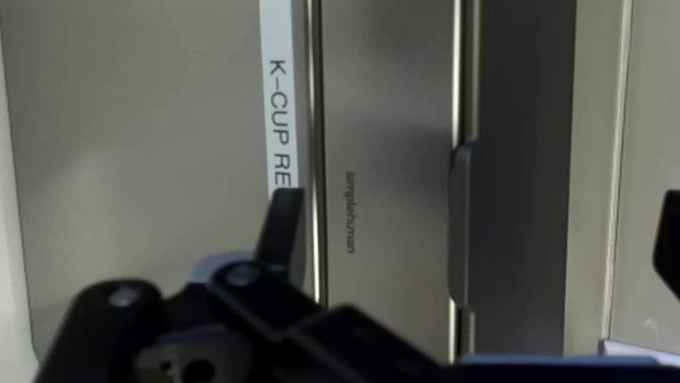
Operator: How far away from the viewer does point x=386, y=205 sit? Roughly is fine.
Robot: 20 cm
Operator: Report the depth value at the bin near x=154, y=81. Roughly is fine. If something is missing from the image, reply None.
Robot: 24 cm
